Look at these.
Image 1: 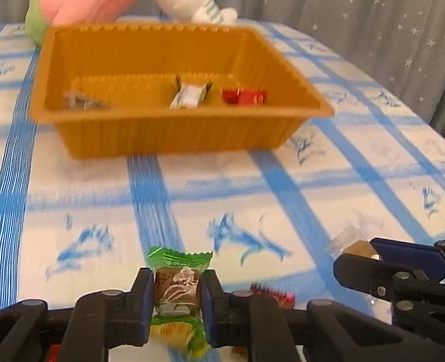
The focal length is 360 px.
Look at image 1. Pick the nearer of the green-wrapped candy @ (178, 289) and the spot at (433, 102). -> green-wrapped candy @ (178, 289)
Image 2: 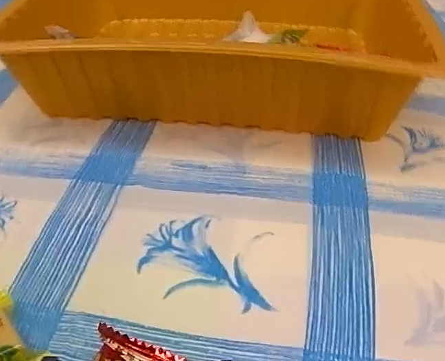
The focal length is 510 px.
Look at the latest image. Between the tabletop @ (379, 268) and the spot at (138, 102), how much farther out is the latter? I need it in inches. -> 3.1
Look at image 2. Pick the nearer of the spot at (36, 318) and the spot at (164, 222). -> spot at (36, 318)
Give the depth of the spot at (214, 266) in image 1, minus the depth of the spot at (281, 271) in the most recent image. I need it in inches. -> 1.4
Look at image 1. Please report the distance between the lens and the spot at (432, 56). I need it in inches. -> 41.1
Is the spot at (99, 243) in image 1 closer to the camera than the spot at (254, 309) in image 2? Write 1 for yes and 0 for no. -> 0
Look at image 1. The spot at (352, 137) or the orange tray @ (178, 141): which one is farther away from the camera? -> spot at (352, 137)
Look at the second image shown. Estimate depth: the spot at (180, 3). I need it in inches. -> 16.4
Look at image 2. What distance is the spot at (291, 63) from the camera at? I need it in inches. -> 9.8
